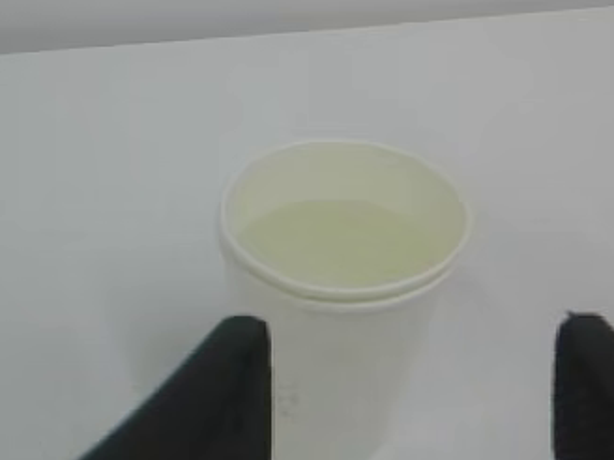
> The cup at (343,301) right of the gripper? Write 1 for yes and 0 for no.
0
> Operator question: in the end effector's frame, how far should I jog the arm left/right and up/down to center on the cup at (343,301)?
left: 1.7 cm, down: 5.0 cm
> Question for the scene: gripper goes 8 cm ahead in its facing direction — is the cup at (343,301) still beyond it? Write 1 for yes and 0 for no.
1
